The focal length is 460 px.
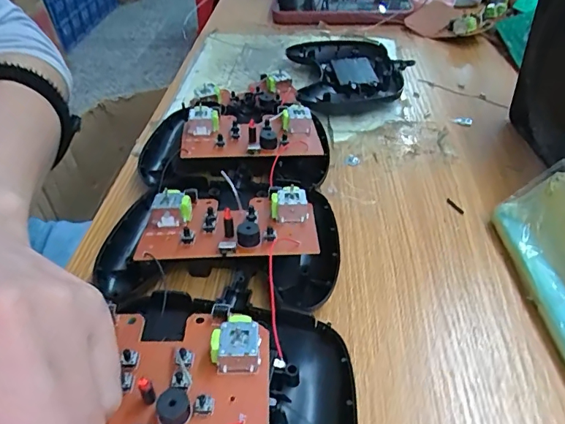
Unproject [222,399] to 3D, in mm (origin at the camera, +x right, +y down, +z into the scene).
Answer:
(-24, 75, 183)

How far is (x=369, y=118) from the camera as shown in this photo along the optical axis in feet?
1.21

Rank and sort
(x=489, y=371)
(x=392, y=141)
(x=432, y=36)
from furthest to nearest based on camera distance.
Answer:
(x=432, y=36)
(x=392, y=141)
(x=489, y=371)

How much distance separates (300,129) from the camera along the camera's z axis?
32.3 cm

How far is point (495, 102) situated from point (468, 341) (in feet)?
0.85

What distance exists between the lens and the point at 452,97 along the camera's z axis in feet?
1.33

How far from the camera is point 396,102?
378mm

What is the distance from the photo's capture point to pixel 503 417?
0.19 meters

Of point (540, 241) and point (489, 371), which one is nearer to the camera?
point (489, 371)

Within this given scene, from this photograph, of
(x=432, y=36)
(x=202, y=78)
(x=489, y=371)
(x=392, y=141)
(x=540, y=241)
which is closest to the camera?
(x=489, y=371)

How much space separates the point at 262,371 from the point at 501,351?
0.12m

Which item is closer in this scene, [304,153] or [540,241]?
[540,241]

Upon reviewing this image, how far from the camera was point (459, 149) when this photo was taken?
13.43 inches

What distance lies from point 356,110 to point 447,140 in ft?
0.25

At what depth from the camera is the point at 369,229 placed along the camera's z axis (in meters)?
0.28

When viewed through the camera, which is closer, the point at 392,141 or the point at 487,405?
the point at 487,405

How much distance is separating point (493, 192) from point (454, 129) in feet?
0.27

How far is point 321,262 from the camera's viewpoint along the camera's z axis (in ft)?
0.78

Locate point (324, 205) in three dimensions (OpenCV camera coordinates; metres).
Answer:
(0.025, -0.004, 0.269)

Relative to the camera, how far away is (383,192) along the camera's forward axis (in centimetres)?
30.3

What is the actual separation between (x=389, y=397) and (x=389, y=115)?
0.790ft

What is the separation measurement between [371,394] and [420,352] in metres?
0.03

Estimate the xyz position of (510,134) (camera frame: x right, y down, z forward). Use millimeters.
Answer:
(181, -61, 353)
